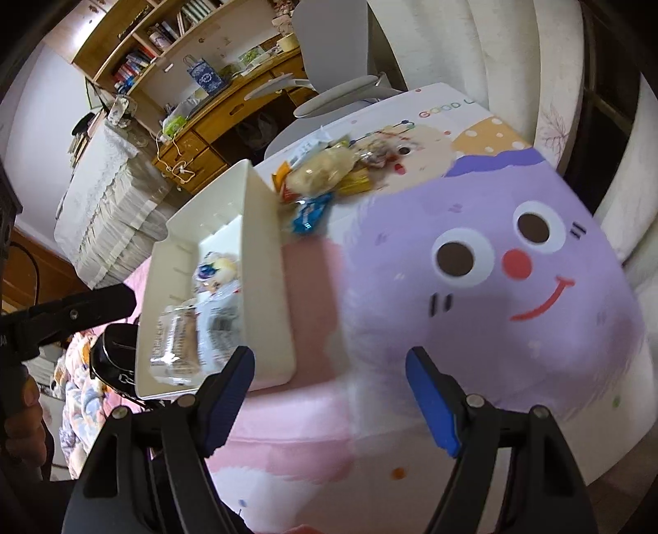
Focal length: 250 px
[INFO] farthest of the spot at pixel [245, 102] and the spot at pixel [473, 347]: spot at pixel [245, 102]
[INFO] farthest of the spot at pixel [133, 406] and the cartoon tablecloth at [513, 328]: spot at pixel [133, 406]
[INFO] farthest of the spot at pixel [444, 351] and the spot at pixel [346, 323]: spot at pixel [346, 323]
